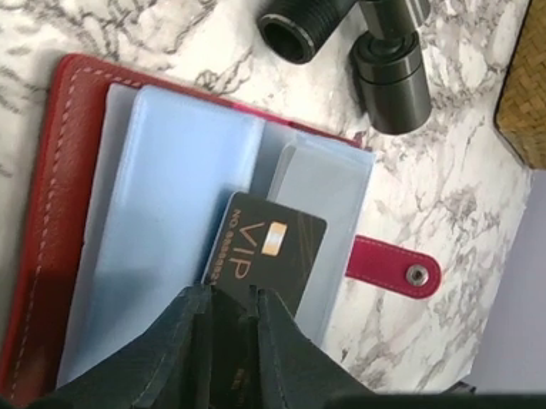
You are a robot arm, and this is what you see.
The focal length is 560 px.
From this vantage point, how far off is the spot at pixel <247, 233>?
17.7 centimetres

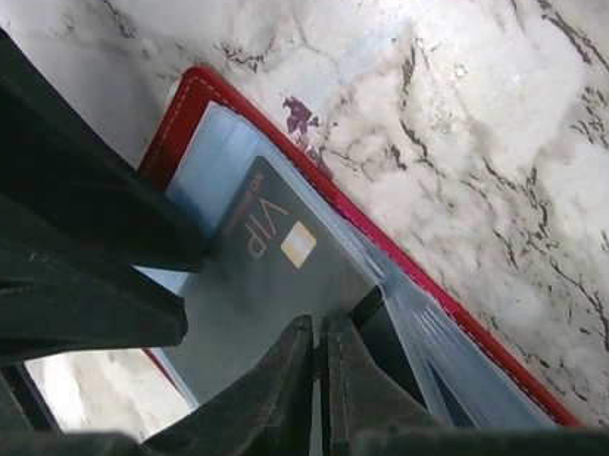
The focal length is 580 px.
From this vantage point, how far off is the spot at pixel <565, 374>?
13.1 centimetres

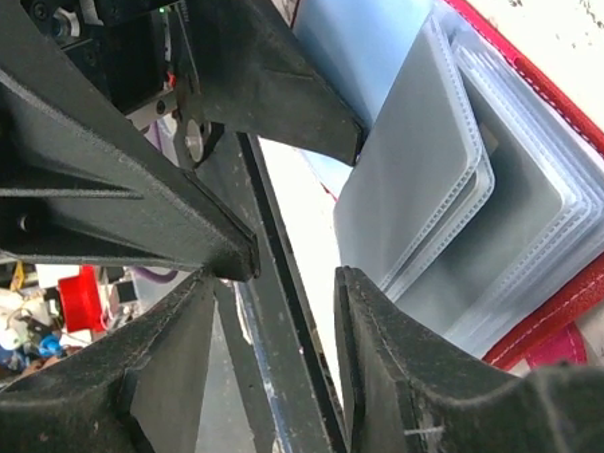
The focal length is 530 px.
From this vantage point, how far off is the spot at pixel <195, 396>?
11.6 centimetres

